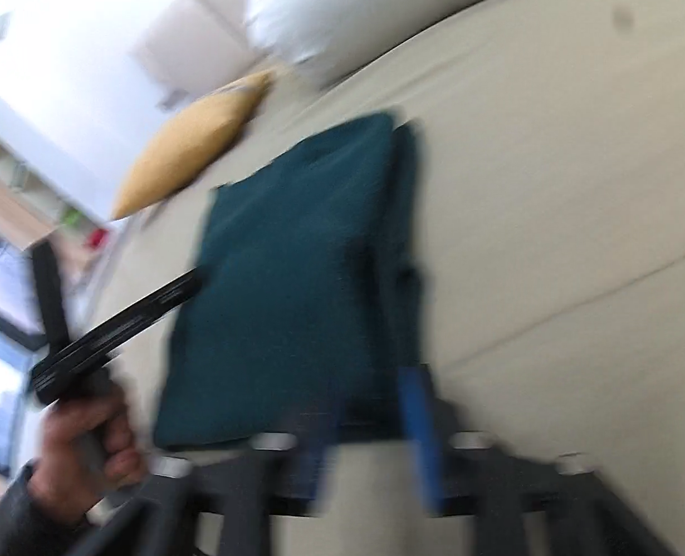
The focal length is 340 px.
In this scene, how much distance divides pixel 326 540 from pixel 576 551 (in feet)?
0.333

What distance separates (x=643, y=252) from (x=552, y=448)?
7.8 cm

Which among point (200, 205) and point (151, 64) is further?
point (151, 64)

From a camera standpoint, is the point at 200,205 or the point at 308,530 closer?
the point at 308,530

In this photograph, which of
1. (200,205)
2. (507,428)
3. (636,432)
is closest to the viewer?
(636,432)

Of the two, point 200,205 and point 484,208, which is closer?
point 484,208

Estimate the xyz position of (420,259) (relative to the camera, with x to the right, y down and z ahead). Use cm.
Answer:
(3.6, -0.9, 15.6)

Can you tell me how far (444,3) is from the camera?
0.325 metres

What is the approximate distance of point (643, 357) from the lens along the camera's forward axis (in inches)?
2.92

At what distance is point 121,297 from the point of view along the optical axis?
0.537m

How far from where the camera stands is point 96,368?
0.187 metres

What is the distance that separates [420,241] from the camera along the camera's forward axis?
0.533 ft

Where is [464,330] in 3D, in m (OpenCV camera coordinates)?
(0.046, 0.020, 0.123)

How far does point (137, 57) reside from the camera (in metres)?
1.481

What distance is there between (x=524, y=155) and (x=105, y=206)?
2.548m

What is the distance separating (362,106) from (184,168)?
0.455 metres

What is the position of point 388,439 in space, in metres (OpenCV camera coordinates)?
(0.017, 0.062, 0.120)

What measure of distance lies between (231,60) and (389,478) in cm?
195.2

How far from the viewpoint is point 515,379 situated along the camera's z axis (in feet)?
0.329

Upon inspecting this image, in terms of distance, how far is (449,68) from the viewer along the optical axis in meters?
0.252

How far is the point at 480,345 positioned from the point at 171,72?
2.165 meters

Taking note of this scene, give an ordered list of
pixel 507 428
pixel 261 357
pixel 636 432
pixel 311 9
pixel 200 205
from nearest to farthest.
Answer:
1. pixel 636 432
2. pixel 507 428
3. pixel 261 357
4. pixel 311 9
5. pixel 200 205

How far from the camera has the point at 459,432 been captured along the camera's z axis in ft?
0.259
